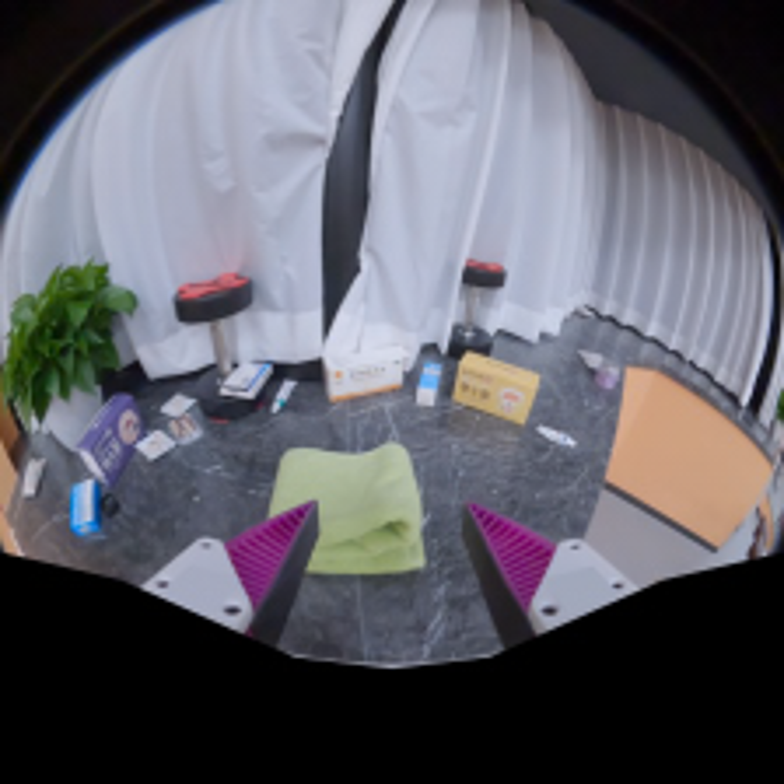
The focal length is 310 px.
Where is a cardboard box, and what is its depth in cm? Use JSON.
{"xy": [498, 386], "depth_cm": 60.2}
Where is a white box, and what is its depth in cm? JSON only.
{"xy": [369, 372], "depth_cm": 64.2}
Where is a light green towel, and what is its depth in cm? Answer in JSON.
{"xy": [351, 505], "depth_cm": 36.8}
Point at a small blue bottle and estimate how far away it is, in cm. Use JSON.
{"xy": [432, 372], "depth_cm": 68.5}
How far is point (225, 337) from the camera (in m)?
0.54
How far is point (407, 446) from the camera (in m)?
0.55
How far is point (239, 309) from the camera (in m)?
0.48
